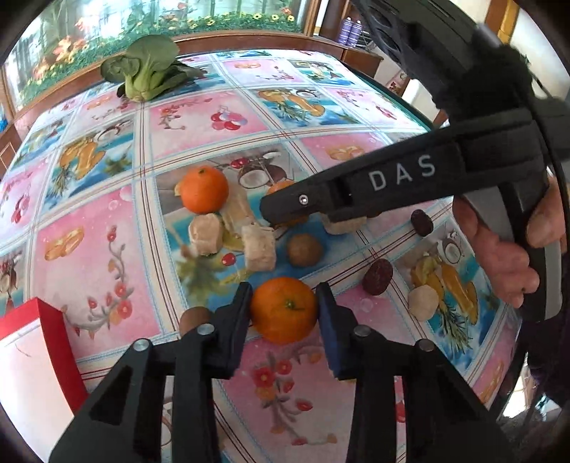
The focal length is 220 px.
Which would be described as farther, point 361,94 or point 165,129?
point 361,94

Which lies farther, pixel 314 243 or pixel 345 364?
pixel 314 243

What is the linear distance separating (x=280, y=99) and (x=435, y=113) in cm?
124.8

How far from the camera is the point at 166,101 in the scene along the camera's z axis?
23.0 centimetres

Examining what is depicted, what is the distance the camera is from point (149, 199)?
14.7 cm

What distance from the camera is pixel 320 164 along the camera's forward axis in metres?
0.198

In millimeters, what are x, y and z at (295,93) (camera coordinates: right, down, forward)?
(20, -216, 285)

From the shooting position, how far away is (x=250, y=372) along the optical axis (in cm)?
10.3

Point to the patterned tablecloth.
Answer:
(89, 249)

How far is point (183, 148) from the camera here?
0.182m

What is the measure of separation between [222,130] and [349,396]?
251mm

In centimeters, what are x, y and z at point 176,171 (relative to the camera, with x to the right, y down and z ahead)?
(-9.0, -5.4, 16.6)

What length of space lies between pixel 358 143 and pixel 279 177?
0.123 metres

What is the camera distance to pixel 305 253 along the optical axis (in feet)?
0.422

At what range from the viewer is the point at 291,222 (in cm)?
15.4

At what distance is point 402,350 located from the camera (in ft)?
0.216

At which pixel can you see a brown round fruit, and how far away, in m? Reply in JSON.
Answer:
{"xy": [305, 250], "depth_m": 0.129}

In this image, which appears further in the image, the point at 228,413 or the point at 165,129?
the point at 165,129

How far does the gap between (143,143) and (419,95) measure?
4.902 feet
